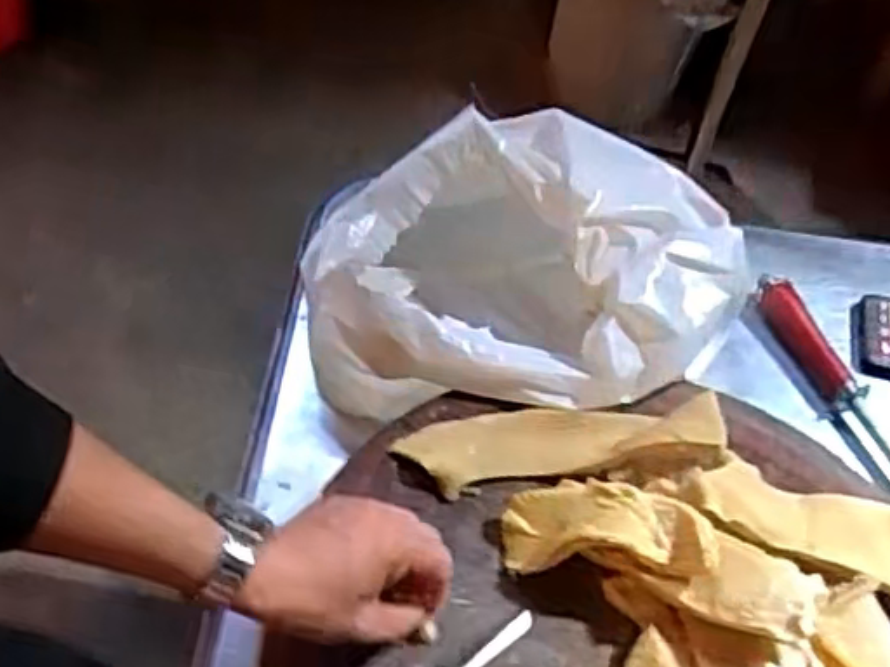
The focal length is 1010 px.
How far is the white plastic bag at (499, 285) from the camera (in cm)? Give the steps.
Edge pixels: (300, 271), (752, 271)
True size ≈ 35.8 cm
Size in pixels = 752 − 300 = 452 px
Distance from the camera = focal length × true size ÷ size in pixels = 1010 × 35.8 ÷ 452 = 80.0 cm
